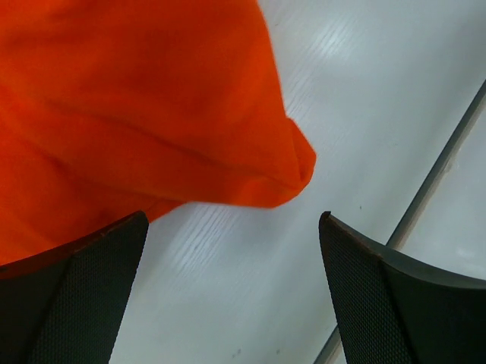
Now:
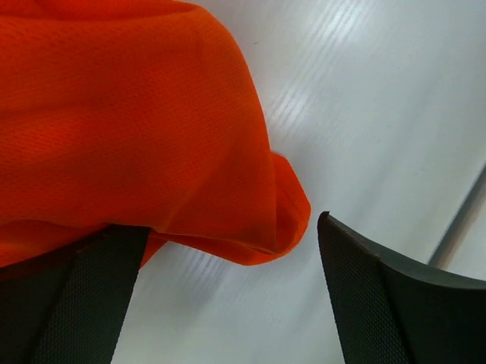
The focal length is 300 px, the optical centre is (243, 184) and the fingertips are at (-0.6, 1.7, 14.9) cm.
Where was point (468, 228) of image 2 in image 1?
[429, 199]
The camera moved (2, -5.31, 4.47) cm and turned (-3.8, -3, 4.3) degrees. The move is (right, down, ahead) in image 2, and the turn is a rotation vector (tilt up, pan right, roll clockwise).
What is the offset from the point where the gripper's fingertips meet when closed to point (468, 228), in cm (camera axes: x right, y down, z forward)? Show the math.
Match in image 1: (429, 199)
Lens distortion: small
Without the rotation = (429, 199) rotated by (3.8, 3, -4.3) degrees = (451, 164)
Parallax in y = 164 - 228 = -64 px
Pixels from centre = 164 - 184 = -20 px
Depth = (focal length × move down - pixels from centre × move ahead) / parallax = (300 × (-5.31) - (-20) × 4.47) / (-64) = (-1593 - (-89.4)) / (-64) = -1503.6 / (-64) = 23.5 cm
Right of the camera ≈ 18.0 cm
Down from the camera ≈ 3.5 cm
From the fingertips = (right, down, depth) - fingertips = (18.0, 3.5, 23.5) - (-0.6, 1.7, 14.9) = (18.6, 1.8, 8.6) cm
Between the fingers? no
